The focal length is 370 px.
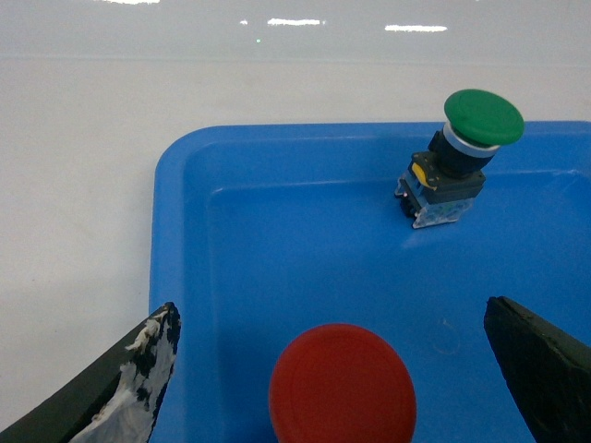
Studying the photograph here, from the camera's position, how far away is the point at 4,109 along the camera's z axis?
239 millimetres

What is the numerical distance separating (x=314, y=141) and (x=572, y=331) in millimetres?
180

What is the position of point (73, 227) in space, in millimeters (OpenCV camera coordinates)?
(-121, -1, 193)

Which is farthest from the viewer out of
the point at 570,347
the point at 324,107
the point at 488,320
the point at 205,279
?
the point at 324,107

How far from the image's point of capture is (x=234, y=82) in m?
0.293

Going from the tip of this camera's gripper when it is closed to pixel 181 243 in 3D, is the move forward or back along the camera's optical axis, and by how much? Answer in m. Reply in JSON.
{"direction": "forward", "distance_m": 0.064}

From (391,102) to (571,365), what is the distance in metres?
0.270

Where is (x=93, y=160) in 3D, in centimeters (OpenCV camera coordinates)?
(-12.8, -4.2, 22.3)

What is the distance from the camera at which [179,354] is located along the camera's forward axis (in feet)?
0.441

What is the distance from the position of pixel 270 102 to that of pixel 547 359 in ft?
0.828

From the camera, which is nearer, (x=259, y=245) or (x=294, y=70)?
(x=259, y=245)

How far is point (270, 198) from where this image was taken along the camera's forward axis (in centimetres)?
22.2

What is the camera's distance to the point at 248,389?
0.157m

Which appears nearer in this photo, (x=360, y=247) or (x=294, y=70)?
(x=360, y=247)

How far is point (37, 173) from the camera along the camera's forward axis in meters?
0.211

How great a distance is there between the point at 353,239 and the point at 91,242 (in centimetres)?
13.9

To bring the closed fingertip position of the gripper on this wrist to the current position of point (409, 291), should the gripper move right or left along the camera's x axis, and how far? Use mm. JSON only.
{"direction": "right", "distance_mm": 48}

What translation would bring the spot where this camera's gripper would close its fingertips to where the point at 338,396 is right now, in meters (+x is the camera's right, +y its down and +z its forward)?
(-0.001, 0.018, -0.010)

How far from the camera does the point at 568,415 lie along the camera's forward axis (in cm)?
7.4

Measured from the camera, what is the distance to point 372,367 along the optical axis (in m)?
0.094

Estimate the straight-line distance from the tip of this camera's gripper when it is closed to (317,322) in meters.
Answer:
0.085

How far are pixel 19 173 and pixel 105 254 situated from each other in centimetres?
8.0

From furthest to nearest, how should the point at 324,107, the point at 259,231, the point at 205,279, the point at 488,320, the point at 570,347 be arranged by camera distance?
the point at 324,107, the point at 259,231, the point at 205,279, the point at 488,320, the point at 570,347

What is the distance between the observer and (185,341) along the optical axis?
14.3 cm

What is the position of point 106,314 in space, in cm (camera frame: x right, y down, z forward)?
(-9.1, 3.9, 16.9)

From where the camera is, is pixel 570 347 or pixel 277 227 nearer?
pixel 570 347

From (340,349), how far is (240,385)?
0.262 feet
